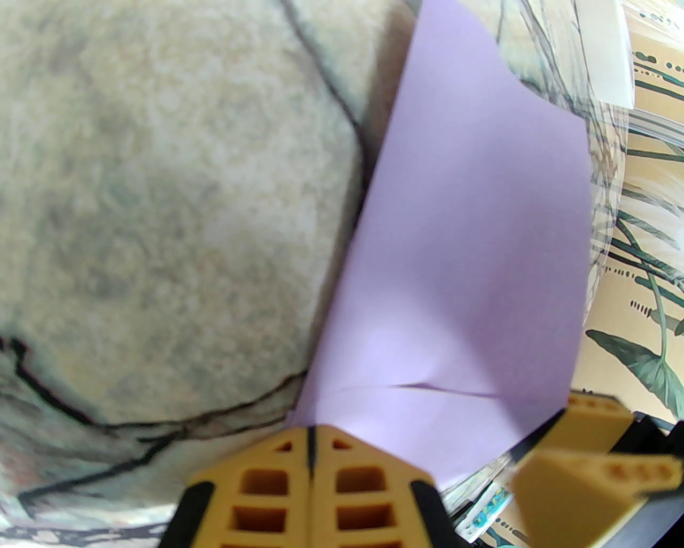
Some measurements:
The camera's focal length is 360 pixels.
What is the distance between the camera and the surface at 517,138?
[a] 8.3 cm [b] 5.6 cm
[a]

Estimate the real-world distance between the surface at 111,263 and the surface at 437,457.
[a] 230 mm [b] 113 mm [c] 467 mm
[b]

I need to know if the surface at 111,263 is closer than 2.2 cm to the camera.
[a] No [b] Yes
[a]

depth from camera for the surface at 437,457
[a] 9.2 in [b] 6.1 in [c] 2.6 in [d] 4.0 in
[d]

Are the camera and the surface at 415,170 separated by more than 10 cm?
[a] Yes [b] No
[b]

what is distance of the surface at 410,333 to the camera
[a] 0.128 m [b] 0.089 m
[b]

